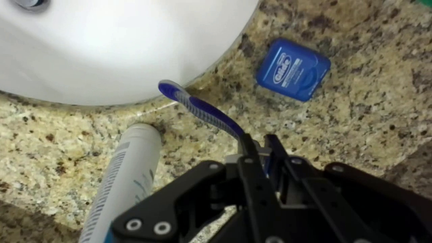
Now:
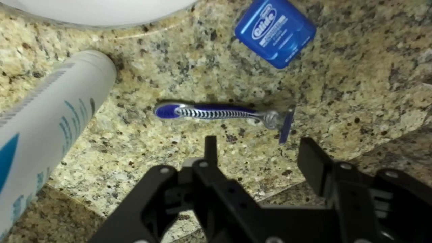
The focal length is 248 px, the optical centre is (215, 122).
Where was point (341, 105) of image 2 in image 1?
[372, 117]
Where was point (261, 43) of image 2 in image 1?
[283, 85]
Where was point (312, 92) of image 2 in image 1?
[341, 112]
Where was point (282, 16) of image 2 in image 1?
[297, 59]
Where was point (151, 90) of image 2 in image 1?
[192, 144]
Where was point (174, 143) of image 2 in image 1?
hidden
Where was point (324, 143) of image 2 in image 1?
[365, 155]
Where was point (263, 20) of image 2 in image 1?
[280, 66]
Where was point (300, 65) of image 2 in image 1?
[323, 92]
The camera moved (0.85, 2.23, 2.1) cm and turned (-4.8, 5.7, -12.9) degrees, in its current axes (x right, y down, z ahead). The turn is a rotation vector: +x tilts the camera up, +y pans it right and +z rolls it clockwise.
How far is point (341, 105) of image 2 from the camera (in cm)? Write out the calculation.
In image 1: (372, 117)
Lens distortion: small
Without the rotation = (372, 117) rotated by (4.8, -5.7, 12.9) degrees = (339, 128)
Disparity in y = 128 - 105 = 23 px
Pixels from centre = 128 - 122 = 6 px
Depth = (focal length * move down - pixels from centre * move ahead) / disparity = (248 * 2.23 - 6 * 2.1) / 23 = (553.04 - 12.6) / 23 = 540.44 / 23 = 23.5 cm
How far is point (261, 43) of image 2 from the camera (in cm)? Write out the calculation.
In image 1: (283, 85)
Lens distortion: small
Without the rotation = (283, 85) rotated by (4.8, -5.7, 12.9) degrees = (267, 78)
Disparity in y = 78 - 43 = 35 px
Pixels from centre = 78 - 122 = -44 px
Depth = (focal length * move down - pixels from centre * move ahead) / disparity = (248 * 2.23 - (-44) * 2.1) / 35 = (553.04 - (-92.4)) / 35 = 645.44 / 35 = 18.4 cm
